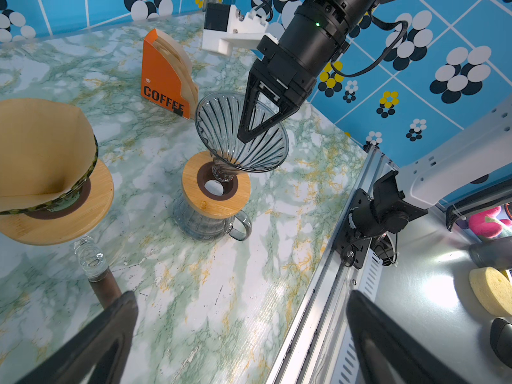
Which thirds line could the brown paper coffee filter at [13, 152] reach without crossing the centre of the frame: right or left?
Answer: Left.
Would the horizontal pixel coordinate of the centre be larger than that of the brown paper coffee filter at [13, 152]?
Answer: Yes.
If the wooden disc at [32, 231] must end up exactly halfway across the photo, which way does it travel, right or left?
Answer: Right.
